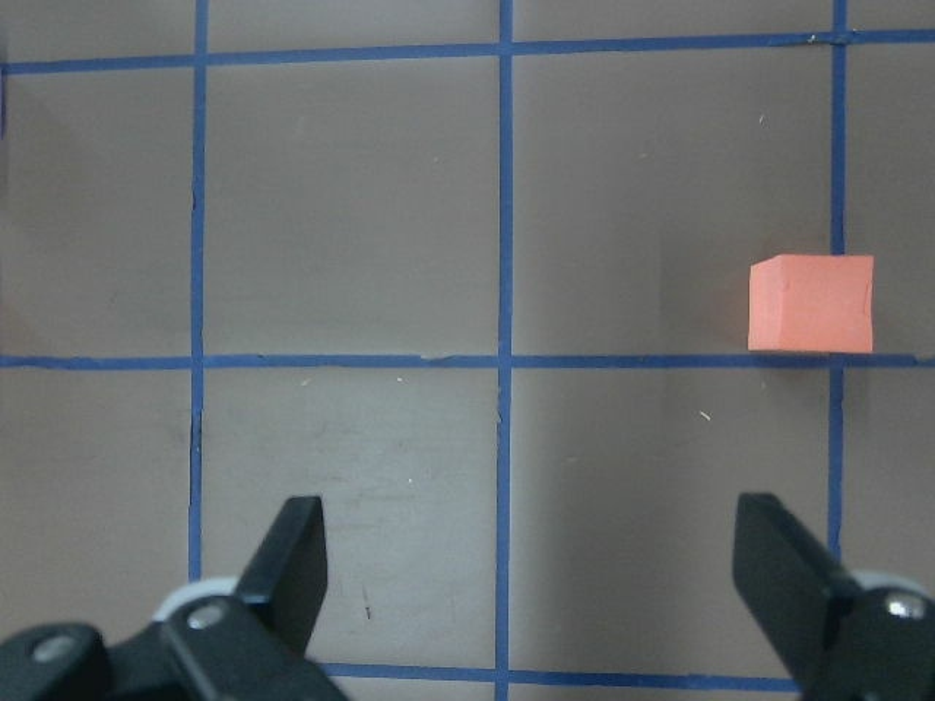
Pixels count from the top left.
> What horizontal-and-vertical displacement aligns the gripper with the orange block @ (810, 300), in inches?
7.7 right, then 0.4 up
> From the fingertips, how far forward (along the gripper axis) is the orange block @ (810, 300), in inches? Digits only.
11.6
